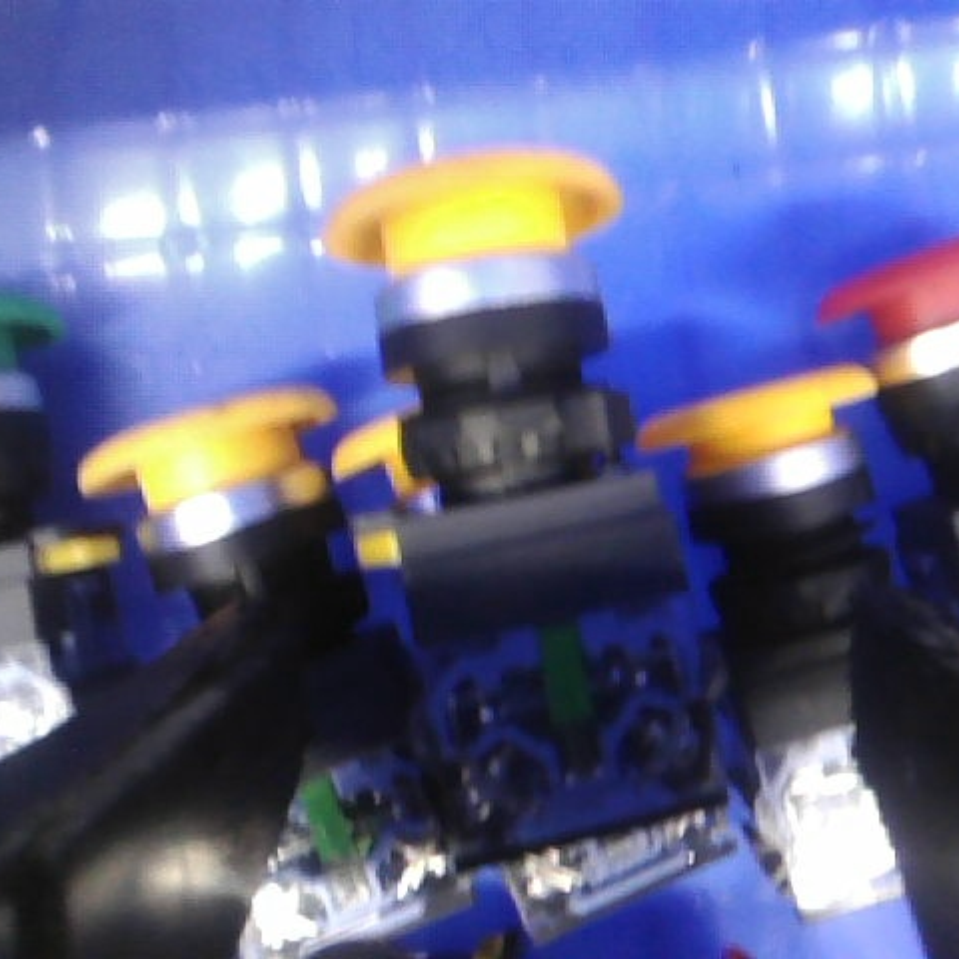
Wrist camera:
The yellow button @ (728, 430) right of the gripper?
Yes

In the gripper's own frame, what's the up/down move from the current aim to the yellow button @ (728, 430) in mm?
23 millimeters up

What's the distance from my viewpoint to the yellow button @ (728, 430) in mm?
144 millimeters

